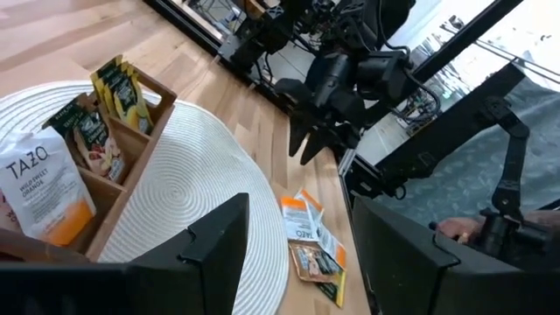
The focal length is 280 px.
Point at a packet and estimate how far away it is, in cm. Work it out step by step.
Position in the image: (44, 186)
Endpoints: (18, 134), (69, 242)
Size in pixels = √((69 − 18)² + (242 − 134)²) = 119 px
Physical size ≈ 8.2 cm
Depth = focal length × physical size / size in pixels = 280 × 8.2 / 119 = 19.3 cm
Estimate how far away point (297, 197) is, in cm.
53.1
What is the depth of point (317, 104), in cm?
45.6
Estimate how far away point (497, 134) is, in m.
2.195
